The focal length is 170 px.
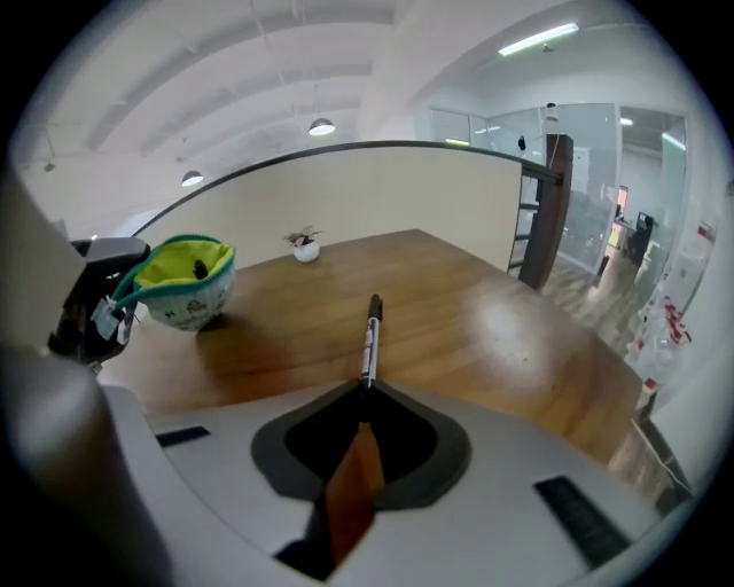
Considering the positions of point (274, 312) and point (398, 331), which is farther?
point (274, 312)

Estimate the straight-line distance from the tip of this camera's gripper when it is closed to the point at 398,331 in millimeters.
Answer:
84

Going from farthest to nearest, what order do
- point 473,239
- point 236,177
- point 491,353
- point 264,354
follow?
1. point 473,239
2. point 236,177
3. point 264,354
4. point 491,353

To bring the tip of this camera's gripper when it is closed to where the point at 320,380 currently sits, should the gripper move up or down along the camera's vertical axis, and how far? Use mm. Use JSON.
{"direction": "down", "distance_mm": 23}

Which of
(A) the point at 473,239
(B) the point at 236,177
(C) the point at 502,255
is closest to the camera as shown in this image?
(B) the point at 236,177

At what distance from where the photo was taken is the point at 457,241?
23.03 inches

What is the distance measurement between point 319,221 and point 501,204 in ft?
2.253

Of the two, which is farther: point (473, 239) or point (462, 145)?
point (473, 239)

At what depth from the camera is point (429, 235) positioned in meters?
0.455

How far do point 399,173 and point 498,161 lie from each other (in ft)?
1.346

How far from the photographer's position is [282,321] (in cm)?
22.2

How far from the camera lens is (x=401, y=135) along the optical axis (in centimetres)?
201.3

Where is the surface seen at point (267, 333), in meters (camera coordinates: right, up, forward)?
(-0.132, -0.050, 0.205)

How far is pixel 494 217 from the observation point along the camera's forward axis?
1.847 ft

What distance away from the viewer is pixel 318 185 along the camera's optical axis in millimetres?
407

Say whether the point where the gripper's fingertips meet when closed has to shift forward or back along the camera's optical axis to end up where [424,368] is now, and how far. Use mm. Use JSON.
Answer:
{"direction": "forward", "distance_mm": 33}

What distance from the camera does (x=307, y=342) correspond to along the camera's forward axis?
0.184 meters

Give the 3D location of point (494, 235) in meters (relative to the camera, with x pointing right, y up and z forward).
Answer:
(0.523, 0.248, 0.607)

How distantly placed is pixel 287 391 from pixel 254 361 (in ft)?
0.214

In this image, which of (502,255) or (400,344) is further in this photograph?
(502,255)

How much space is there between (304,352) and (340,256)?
27.5 cm

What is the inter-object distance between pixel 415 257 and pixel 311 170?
1.162 feet

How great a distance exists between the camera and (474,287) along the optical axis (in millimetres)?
228

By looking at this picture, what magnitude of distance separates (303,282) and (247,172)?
1.179 ft

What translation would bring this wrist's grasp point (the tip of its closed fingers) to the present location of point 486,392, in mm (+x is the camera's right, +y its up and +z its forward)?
(99, -24, 3)

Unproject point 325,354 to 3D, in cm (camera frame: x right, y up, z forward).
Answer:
(-4.5, -6.1, 16.7)

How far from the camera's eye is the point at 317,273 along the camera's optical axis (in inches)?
13.34
